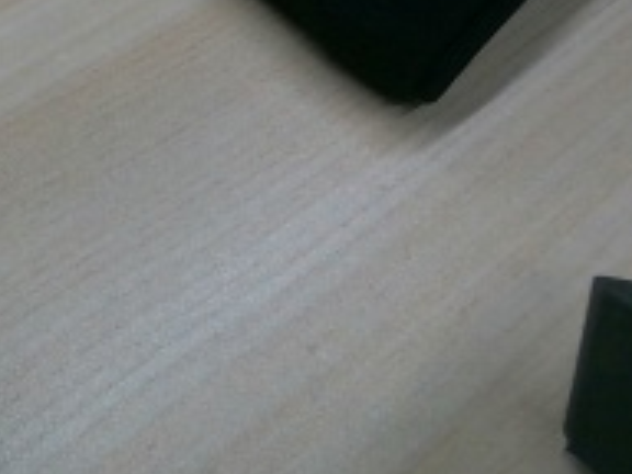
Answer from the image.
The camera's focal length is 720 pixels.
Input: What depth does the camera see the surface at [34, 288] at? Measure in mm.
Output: 106 millimetres
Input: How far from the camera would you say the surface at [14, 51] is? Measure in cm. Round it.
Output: 13 centimetres
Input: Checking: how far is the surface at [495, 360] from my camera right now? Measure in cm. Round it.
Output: 12 centimetres
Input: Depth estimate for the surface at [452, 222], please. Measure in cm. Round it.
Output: 13 centimetres
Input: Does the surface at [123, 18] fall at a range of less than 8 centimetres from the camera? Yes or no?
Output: No
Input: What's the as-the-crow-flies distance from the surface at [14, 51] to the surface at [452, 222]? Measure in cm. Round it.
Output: 8 centimetres
